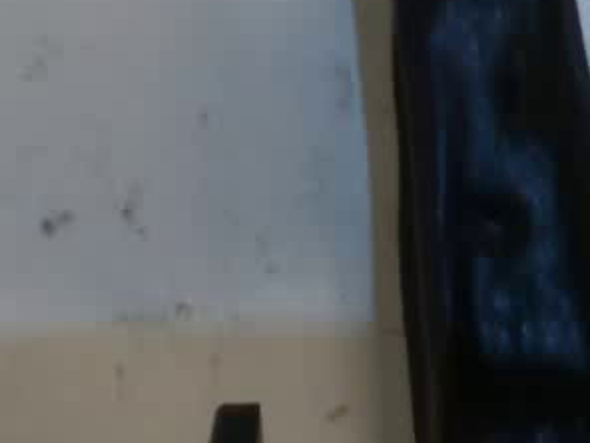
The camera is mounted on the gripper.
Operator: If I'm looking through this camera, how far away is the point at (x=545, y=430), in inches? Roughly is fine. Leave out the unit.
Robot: 7
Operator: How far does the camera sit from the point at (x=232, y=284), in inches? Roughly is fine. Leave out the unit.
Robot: 9
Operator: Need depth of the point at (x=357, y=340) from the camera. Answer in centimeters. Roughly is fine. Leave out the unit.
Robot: 24
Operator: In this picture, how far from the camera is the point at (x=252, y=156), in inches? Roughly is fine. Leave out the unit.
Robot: 9
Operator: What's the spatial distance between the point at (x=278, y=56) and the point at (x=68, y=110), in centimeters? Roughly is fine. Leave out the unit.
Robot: 4
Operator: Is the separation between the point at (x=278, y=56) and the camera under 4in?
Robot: No
